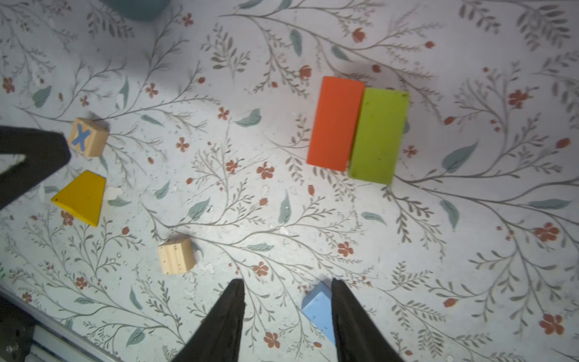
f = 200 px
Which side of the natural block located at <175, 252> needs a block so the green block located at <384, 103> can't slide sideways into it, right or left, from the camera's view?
right
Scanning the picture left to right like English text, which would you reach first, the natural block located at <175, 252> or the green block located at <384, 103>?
the natural block
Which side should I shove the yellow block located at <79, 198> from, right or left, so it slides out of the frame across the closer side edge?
right
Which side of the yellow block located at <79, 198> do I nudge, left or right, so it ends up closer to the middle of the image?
left
